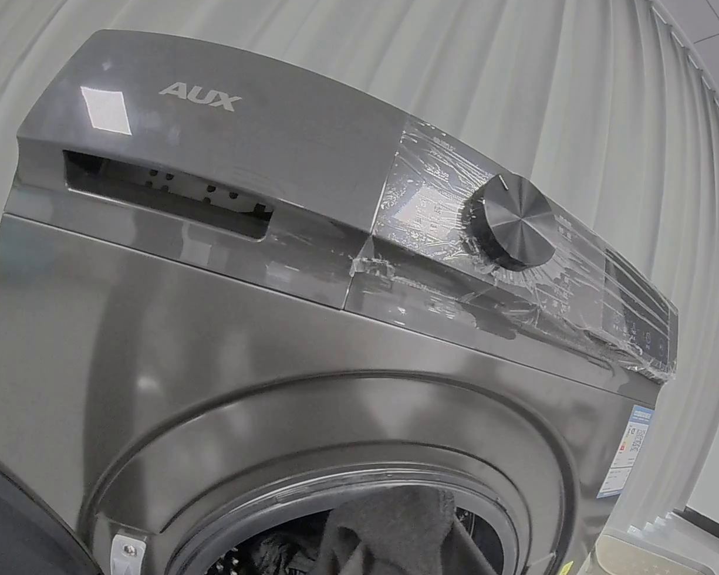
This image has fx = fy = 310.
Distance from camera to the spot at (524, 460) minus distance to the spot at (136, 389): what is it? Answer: 2.2 inches
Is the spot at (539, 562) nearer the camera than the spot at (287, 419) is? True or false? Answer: false
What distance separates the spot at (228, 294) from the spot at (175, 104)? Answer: 4.0 inches
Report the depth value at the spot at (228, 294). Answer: 5.8 inches
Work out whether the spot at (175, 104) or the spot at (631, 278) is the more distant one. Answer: the spot at (631, 278)
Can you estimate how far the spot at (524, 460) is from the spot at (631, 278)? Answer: 7.8 inches
